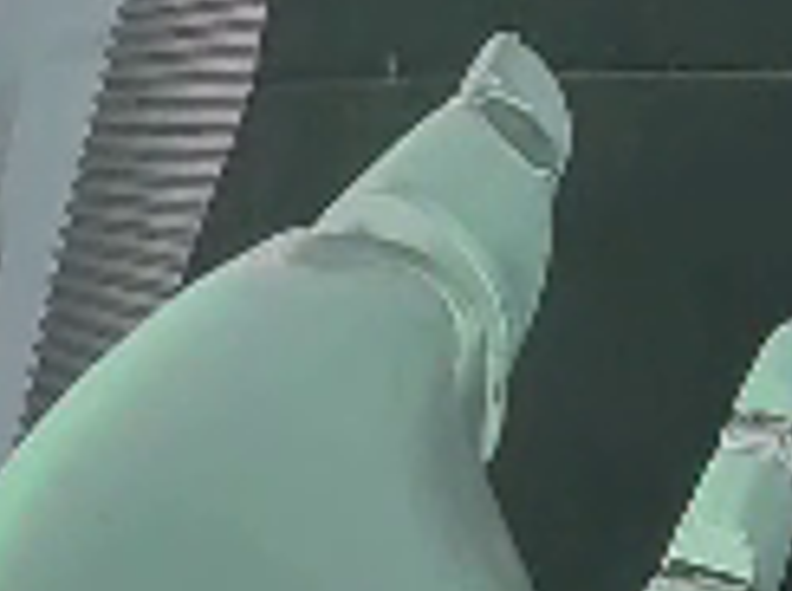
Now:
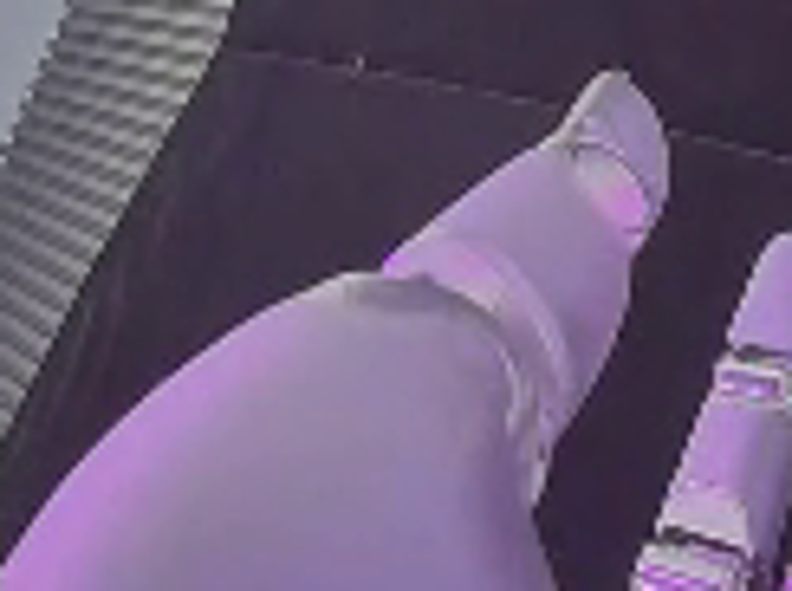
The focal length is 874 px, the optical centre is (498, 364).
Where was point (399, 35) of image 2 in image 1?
[427, 36]
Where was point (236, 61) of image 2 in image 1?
[272, 95]
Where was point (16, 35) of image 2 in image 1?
[56, 117]
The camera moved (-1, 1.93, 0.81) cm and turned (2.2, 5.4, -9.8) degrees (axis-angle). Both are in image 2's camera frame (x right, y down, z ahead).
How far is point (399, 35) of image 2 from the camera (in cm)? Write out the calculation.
Same point in image 1: (427, 36)
Lens distortion: too large to triangulate
Estimated depth: about 101.6 cm
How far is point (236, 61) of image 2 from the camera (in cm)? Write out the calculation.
Same point in image 1: (272, 95)
Lens distortion: too large to triangulate
Estimated depth: about 114.2 cm
